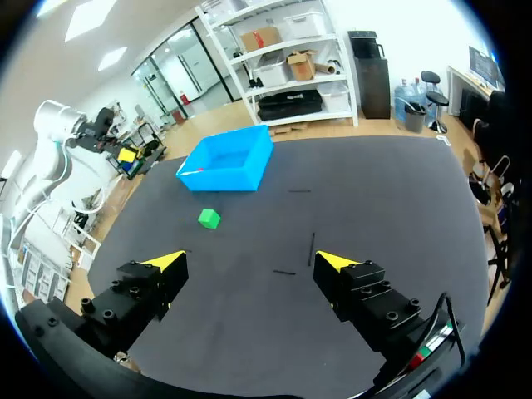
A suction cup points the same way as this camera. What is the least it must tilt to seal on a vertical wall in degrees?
47
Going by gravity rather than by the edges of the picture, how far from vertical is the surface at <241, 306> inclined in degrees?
90
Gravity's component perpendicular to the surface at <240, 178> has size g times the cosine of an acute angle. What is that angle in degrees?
86
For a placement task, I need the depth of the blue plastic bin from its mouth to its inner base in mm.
71
